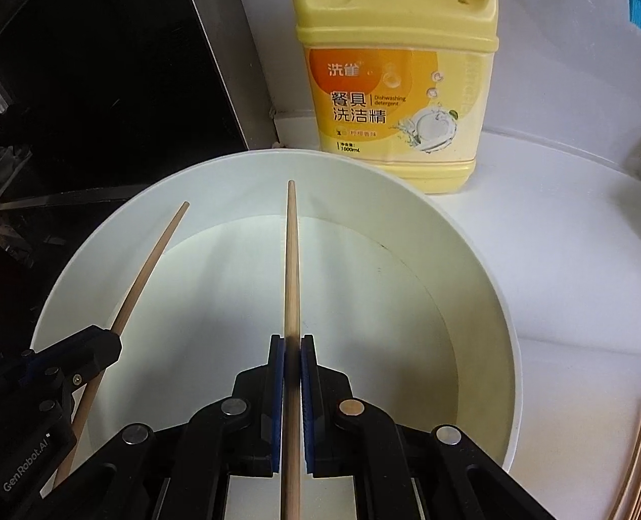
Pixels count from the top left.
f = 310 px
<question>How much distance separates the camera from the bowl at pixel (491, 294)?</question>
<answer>13.2 cm</answer>
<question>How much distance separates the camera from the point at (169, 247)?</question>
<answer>23.9 cm</answer>
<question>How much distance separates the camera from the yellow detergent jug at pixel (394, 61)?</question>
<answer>16.6 cm</answer>
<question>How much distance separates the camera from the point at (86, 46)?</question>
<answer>16.9 cm</answer>
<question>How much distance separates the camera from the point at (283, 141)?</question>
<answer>33.2 cm</answer>
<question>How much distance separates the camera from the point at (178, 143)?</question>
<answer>26.9 cm</answer>
